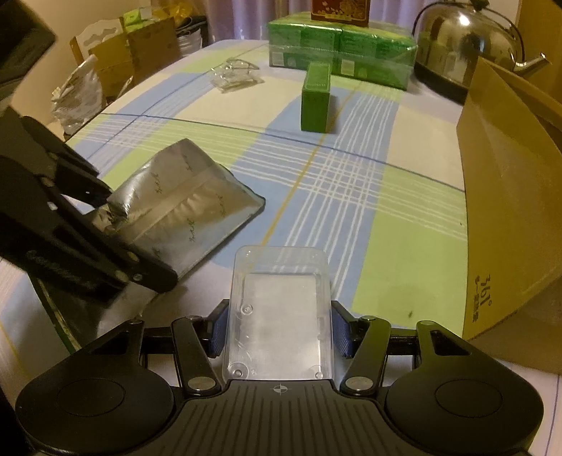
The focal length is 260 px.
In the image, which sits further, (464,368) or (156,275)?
(156,275)

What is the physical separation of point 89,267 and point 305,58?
1.576 feet

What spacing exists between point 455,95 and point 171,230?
0.526 m

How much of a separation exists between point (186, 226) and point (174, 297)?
2.05 inches

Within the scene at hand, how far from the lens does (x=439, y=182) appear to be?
0.252m

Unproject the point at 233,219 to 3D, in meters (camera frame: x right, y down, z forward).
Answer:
(-0.036, -0.006, 0.202)

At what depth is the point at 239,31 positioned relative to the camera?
1.245 metres

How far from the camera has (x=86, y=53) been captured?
0.851 metres

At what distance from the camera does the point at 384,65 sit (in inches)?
14.74

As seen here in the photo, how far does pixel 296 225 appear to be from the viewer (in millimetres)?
216

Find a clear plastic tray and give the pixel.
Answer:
(280, 291)

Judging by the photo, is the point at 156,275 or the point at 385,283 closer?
the point at 156,275

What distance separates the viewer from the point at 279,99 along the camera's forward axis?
0.361 m

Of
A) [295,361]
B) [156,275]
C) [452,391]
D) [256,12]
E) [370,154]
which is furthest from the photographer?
[256,12]

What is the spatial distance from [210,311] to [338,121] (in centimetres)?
27.3

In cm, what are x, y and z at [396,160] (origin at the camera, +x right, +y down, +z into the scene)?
(12.7, -7.6, 27.2)

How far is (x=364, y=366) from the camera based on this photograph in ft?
0.205

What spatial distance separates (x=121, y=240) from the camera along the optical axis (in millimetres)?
138
